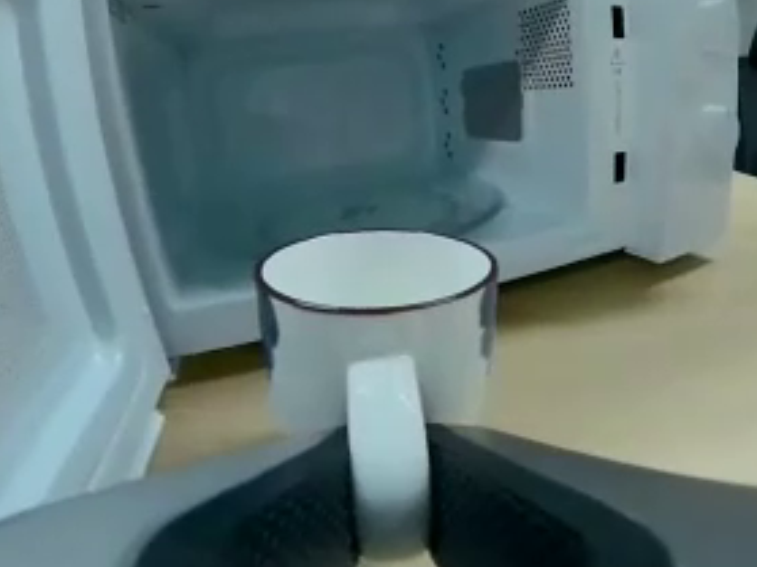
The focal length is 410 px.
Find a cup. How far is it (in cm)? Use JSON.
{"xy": [375, 324], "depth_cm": 10.3}
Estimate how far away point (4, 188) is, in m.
0.110
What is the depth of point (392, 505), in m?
0.093
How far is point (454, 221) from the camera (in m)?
0.309
